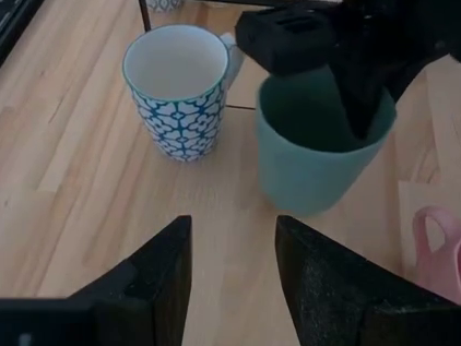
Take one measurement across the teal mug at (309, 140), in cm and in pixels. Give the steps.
Physical size ≈ 7.7 cm
Endpoints: (255, 118), (366, 164)
Apparent size = √((366 - 255)² + (164 - 118)²) = 120 px
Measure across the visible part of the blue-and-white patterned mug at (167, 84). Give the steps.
Physical size ≈ 8.7 cm
Endpoints: (122, 69), (226, 104)
Apparent size = √((226 - 122)² + (104 - 69)²) = 110 px
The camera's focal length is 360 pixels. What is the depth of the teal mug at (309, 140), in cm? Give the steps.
Distance from the camera = focal length × physical size / apparent size = 360 × 7.7 / 120 = 23.1 cm
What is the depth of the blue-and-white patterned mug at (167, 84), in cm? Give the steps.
Distance from the camera = focal length × physical size / apparent size = 360 × 8.7 / 110 = 28.5 cm
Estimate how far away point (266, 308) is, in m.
0.324
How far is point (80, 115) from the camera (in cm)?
44.5
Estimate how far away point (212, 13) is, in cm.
53.2
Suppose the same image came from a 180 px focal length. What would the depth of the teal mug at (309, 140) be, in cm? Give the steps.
Distance from the camera = focal length × physical size / apparent size = 180 × 7.7 / 120 = 11.6 cm
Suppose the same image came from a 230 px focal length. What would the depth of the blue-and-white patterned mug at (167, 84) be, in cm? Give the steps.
Distance from the camera = focal length × physical size / apparent size = 230 × 8.7 / 110 = 18.2 cm
